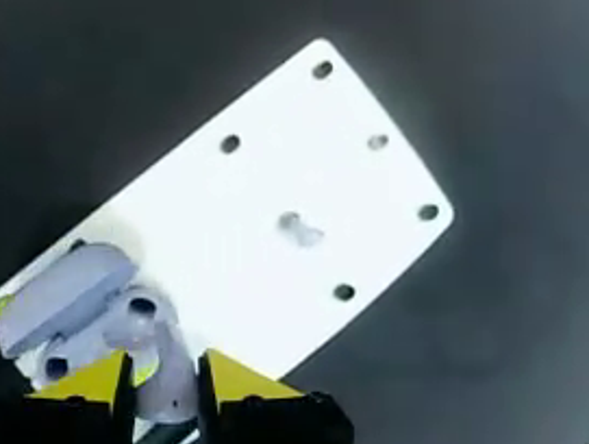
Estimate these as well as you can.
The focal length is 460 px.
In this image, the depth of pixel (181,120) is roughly 278 mm.
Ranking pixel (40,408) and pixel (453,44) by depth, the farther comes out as pixel (453,44).
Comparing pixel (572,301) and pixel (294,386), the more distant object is pixel (572,301).
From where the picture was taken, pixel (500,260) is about 328 mm away.
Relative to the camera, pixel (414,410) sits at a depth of 313 mm.
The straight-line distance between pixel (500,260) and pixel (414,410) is 126 mm.
